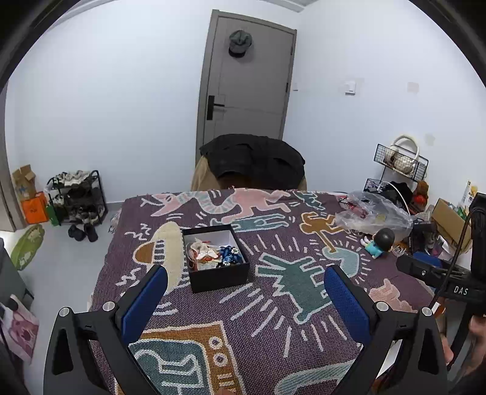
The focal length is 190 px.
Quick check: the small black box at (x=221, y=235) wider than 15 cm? Nope
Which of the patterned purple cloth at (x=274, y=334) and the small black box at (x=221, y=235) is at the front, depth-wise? patterned purple cloth
